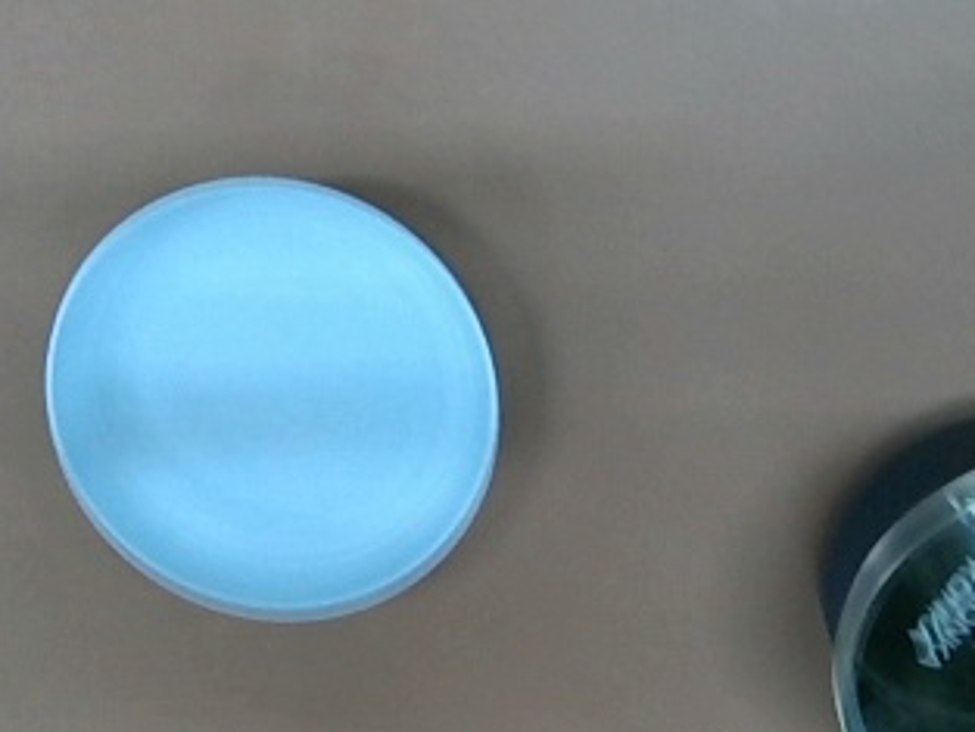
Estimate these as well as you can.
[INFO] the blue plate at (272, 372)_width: 20 centimetres
